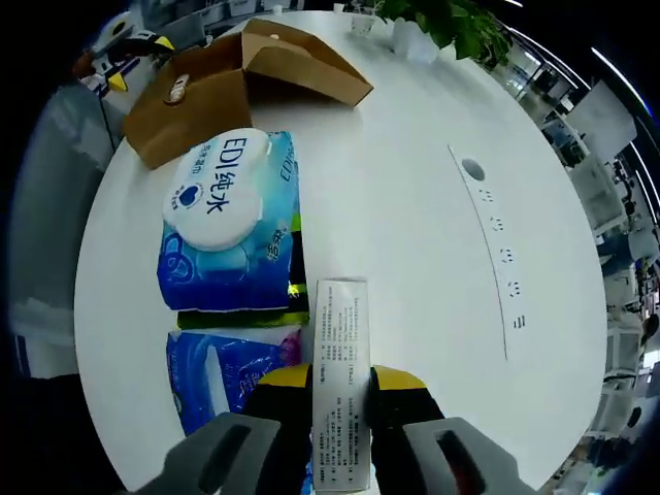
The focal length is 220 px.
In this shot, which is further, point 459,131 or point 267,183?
point 459,131

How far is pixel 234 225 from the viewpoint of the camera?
0.359ft

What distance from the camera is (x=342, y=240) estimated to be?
189mm

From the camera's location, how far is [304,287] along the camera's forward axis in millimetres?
171

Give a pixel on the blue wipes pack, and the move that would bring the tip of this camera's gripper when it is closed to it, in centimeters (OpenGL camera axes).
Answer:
(229, 222), offset (-7.4, 8.0, 1.8)

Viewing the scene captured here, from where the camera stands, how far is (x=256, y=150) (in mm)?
133

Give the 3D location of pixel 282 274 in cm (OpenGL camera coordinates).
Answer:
(-4.0, -0.6, -14.2)

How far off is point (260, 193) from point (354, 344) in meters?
0.104

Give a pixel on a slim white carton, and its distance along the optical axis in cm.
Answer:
(341, 382), 8.8 cm

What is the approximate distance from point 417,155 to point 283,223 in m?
0.195

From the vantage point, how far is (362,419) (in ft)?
0.265

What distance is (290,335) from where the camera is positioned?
0.123m

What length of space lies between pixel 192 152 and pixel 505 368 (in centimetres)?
37.2

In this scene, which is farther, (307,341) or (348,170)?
(348,170)

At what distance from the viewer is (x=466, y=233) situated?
21.2cm

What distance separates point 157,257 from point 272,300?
0.469 feet

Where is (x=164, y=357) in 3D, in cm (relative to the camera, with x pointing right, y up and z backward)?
(-16.0, -8.3, -13.5)

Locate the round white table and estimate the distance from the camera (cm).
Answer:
(413, 196), 21.4 cm

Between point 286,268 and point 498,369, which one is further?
point 498,369

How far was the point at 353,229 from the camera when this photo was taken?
0.193m
